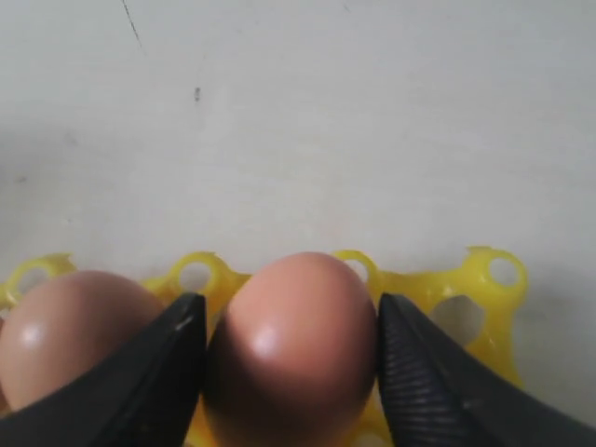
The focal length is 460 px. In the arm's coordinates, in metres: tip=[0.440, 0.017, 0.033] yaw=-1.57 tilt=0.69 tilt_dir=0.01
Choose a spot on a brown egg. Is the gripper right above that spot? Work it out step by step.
Brown egg: pixel (293, 345)
Spot straight below the gripper: (294, 325)
Gap right in the image: about -0.001 m
Gap up in the image: about -0.006 m
Image right, in the arm's axes = (cos(yaw), sin(yaw)) = (cos(-1.57), sin(-1.57)) = (0.001, -1.000)
Image up, in the arm's axes = (-sin(yaw), cos(yaw)) = (1.000, 0.001)
Move = gap right * image right + gap up * image up = -0.001 * (0.001, -1.000) + (-0.006) * (1.000, 0.001) = (-0.006, 0.001) m
Goal = tip + move = (0.440, 0.017) + (-0.006, 0.001) = (0.434, 0.018) m
Distance to move = sqrt((-0.006)^2 + 0.001^2) = 0.006 m
Lined up (within 0.02 m)? 0.006 < 0.02, so yes
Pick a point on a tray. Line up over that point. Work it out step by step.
Tray: pixel (484, 280)
Spot straight below the gripper: (294, 325)
Gap right in the image: about 0.069 m
Gap up in the image: about 0.020 m
Image right, in the arm's axes = (cos(yaw), sin(yaw)) = (cos(-1.57), sin(-1.57)) = (0.001, -1.000)
Image up, in the arm's axes = (-sin(yaw), cos(yaw)) = (1.000, 0.001)
Move = gap right * image right + gap up * image up = 0.069 * (0.001, -1.000) + 0.020 * (1.000, 0.001) = (0.020, -0.069) m
Goal = tip + move = (0.440, 0.017) + (0.020, -0.069) = (0.460, -0.052) m
Distance to move = sqrt(0.020^2 + (-0.069)^2) = 0.072 m
Already lined up (within 0.02 m)? 0.072 >= 0.02, so no
